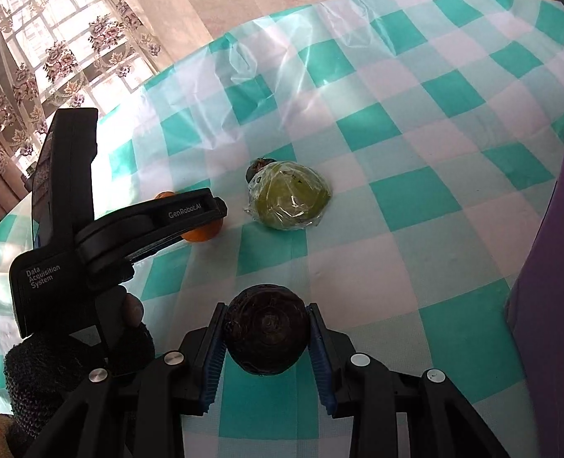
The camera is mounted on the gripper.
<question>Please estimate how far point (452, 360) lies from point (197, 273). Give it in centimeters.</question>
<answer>Roughly 19.2 cm in a straight line.</answer>
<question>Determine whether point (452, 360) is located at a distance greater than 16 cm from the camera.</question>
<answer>Nope</answer>
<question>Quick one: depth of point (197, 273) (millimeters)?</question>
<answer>Maybe 205 mm.</answer>
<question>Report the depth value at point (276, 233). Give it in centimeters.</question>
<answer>That's 19.9 cm.</answer>
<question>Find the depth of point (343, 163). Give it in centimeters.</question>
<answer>Estimated at 22.9 cm.</answer>
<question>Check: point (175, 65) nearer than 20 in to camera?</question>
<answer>Yep</answer>
